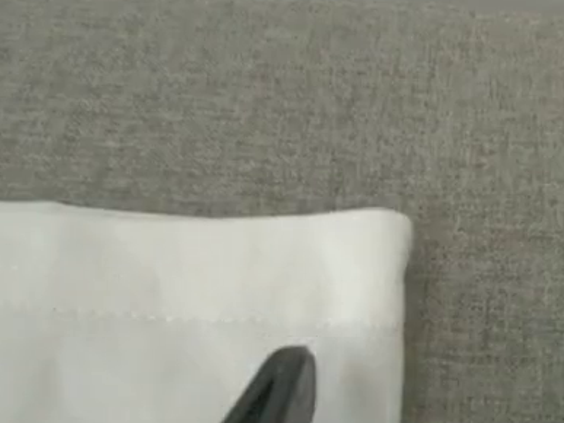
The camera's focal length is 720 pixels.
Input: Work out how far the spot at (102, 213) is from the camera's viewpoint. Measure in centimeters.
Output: 14.5cm from the camera.
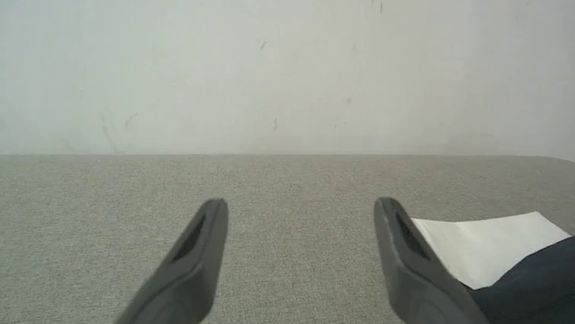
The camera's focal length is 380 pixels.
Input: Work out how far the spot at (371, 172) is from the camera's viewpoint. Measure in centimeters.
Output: 46.4cm from the camera.
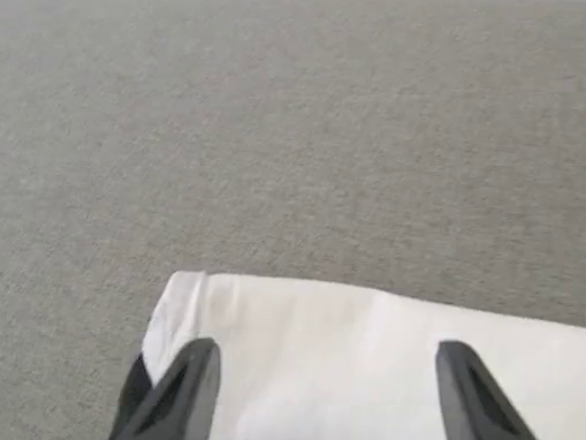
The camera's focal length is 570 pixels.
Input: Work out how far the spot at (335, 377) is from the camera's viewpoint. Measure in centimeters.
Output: 23.2cm from the camera.
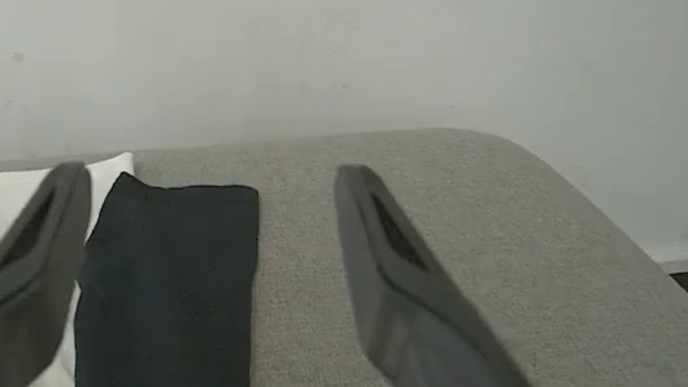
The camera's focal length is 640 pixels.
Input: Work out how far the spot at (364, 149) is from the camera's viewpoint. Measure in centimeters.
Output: 53.6cm from the camera.
